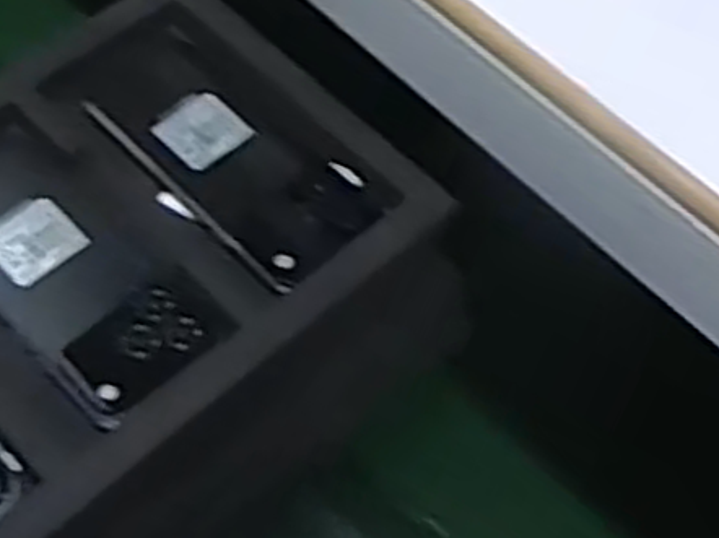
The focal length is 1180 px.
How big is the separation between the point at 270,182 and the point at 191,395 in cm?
13.9

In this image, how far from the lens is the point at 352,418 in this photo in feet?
2.27

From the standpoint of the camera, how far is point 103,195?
0.60 meters

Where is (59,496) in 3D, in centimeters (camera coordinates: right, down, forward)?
(-12.8, 9.7, 49.8)

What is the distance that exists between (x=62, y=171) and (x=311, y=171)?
13.2 cm

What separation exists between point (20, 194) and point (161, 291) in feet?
0.31

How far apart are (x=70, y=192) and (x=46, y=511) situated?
0.18m

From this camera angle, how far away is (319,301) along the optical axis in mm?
569

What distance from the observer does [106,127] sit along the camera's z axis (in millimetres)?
613

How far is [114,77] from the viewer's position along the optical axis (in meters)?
0.62

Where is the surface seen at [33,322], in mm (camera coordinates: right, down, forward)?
(-156, 26, 552)

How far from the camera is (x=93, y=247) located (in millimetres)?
582

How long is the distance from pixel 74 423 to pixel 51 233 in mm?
105

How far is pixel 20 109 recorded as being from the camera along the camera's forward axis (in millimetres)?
601

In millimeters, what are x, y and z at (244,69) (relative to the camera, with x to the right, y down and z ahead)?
(-64, -111, 645)

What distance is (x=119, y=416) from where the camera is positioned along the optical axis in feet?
1.74

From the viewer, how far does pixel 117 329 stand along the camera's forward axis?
558 millimetres
